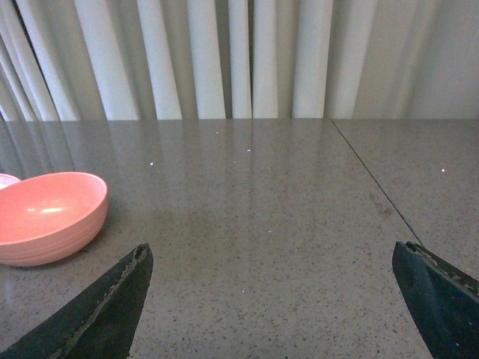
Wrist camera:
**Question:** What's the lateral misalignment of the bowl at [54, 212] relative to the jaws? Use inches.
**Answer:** 9.1 inches to the left

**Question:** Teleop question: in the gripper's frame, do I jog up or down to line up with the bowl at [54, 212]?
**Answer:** down

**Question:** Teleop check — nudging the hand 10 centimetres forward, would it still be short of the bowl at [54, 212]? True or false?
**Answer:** true

